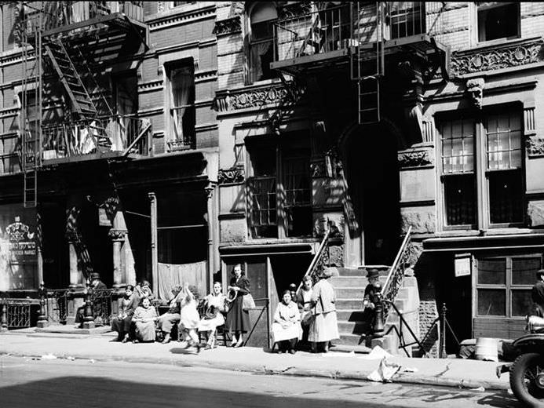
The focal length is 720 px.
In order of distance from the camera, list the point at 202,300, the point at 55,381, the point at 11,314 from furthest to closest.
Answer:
the point at 11,314
the point at 202,300
the point at 55,381

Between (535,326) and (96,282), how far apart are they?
1485 cm

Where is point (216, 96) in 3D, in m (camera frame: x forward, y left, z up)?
(20.03, 1.55, 3.00)

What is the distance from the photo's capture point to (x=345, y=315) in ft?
52.4

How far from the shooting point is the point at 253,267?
63.0 feet

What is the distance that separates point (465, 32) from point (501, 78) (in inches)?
54.0

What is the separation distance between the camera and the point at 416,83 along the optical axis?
53.7 feet

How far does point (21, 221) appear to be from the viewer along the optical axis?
80.5ft

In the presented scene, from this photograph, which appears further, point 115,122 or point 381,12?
point 115,122

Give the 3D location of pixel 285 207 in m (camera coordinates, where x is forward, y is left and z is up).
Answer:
(19.08, -0.35, -0.09)

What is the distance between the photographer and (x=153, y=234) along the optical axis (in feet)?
67.3

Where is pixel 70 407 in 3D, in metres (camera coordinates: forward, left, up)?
(10.10, 2.82, -2.85)

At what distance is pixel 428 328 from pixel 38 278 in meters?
13.3

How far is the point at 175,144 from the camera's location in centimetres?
2111

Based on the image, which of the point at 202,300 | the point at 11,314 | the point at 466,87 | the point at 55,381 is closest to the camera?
the point at 55,381

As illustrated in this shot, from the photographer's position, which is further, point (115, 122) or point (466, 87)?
point (115, 122)

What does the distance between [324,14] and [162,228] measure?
7528 mm

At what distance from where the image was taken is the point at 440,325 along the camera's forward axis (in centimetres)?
1648

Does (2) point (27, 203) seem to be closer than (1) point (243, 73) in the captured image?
No

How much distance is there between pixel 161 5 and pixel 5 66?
720cm

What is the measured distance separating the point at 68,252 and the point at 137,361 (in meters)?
10.0

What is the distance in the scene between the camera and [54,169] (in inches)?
894

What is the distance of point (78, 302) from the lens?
22.9 meters
